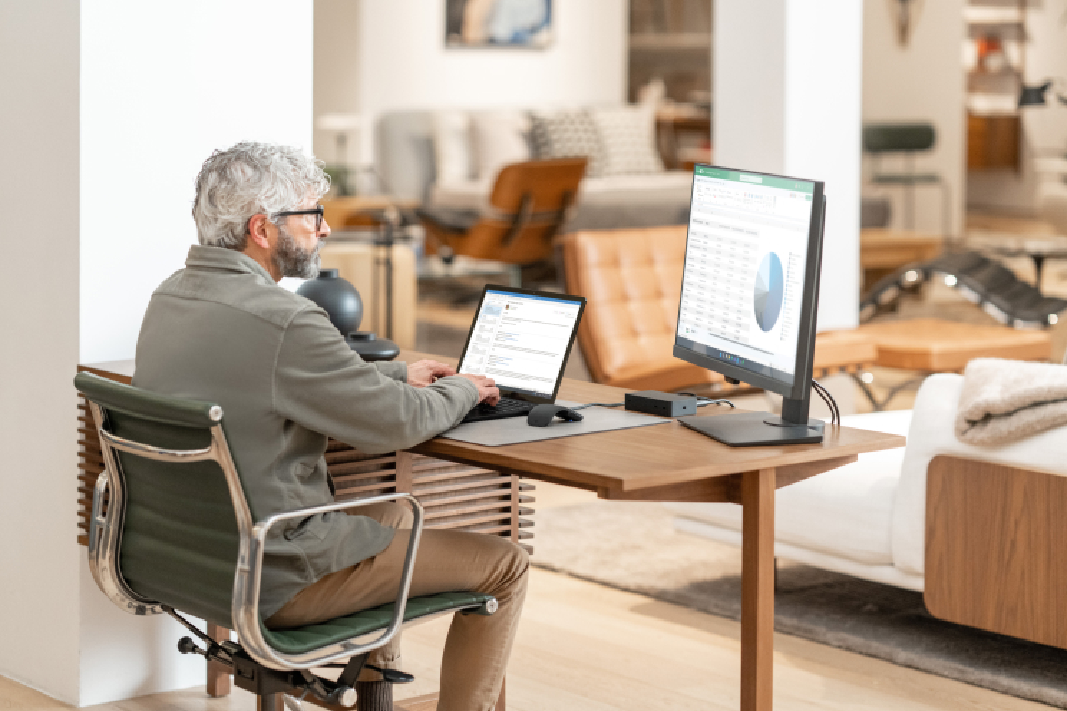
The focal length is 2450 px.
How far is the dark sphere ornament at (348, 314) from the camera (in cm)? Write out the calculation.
Endpoints: (313, 278), (393, 358)
Actual size ≈ 25.7 cm
Size in the image = √((393 − 313)² + (358 − 278)²) = 113 px
Distance from the camera = focal length × actual size / size in the image = 2450 × 25.7 / 113 = 557.2 cm
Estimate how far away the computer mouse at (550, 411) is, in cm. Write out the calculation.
Endpoints: (527, 415), (582, 415)
Actual size ≈ 9.6 cm
Size in the image = 582 − 527 = 55 px
Distance from the camera = focal length × actual size / size in the image = 2450 × 9.6 / 55 = 427.6 cm
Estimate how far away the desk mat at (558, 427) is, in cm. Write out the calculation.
Endpoints: (442, 434), (670, 420)
Actual size ≈ 39.5 cm
Size in the image = √((670 − 442)² + (434 − 420)²) = 228 px
Distance from the camera = focal length × actual size / size in the image = 2450 × 39.5 / 228 = 424.5 cm
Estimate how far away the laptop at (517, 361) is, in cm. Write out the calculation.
Endpoints: (535, 291), (494, 419)
Actual size ≈ 25.5 cm
Size in the image = √((535 − 494)² + (419 − 291)²) = 134 px
Distance from the camera = focal length × actual size / size in the image = 2450 × 25.5 / 134 = 466.2 cm
